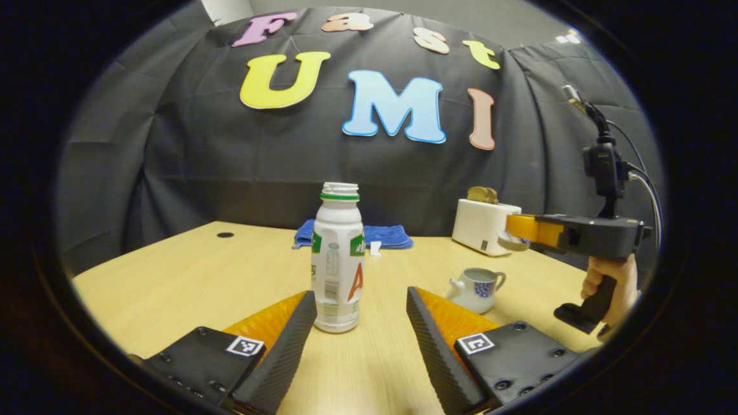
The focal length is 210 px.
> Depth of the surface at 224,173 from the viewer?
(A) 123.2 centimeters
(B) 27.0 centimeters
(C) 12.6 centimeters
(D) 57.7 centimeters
D
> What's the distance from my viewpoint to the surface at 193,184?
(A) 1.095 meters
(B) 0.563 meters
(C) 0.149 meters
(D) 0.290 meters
B
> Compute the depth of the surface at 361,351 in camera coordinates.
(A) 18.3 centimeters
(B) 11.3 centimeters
A
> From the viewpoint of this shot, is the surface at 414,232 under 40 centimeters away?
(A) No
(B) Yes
A
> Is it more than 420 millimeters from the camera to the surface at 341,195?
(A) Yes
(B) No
B
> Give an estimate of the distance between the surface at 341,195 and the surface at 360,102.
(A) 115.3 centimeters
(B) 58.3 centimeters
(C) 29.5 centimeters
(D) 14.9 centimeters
B
